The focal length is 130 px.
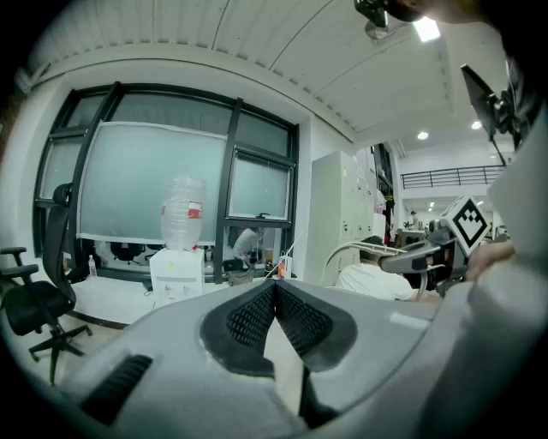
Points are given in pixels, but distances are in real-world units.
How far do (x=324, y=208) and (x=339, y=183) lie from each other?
0.302 meters

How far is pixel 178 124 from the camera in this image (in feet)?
3.545

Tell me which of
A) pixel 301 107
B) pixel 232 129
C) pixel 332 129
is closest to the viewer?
pixel 232 129

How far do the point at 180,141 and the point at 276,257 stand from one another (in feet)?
6.319

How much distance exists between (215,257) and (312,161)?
5.182 feet

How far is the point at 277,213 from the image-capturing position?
66.84 inches

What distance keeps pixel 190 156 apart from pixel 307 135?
1.518m

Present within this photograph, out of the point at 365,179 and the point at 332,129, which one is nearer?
the point at 365,179

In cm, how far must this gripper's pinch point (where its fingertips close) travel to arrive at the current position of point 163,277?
82.4

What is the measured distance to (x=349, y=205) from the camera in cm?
120.3

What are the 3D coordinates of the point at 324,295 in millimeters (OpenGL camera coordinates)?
(35, -55, -79)

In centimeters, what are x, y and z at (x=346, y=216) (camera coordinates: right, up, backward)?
(70.9, 0.5, -117.0)

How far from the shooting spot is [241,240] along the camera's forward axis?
5.204 feet

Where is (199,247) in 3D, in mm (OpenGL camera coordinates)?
(-817, -332, -1277)

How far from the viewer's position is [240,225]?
1390 millimetres

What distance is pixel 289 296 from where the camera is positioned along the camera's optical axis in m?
0.087

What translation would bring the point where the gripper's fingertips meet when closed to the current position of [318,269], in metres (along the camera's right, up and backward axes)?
(0.479, -0.518, -1.191)

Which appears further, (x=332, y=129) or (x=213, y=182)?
(x=332, y=129)

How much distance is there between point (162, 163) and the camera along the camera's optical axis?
1.005 m

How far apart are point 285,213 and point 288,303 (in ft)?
5.483

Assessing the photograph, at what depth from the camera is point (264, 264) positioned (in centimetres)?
180.0

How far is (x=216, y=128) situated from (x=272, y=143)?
78.5 cm

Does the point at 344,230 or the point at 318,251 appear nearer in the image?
the point at 344,230

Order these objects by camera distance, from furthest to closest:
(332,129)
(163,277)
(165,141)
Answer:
(332,129) → (165,141) → (163,277)

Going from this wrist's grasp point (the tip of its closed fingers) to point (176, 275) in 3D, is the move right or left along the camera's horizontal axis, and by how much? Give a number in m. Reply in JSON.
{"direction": "left", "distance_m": 0.556}

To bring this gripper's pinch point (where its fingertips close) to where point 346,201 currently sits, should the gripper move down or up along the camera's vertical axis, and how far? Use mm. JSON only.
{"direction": "up", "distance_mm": 202}

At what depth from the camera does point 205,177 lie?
123.2cm
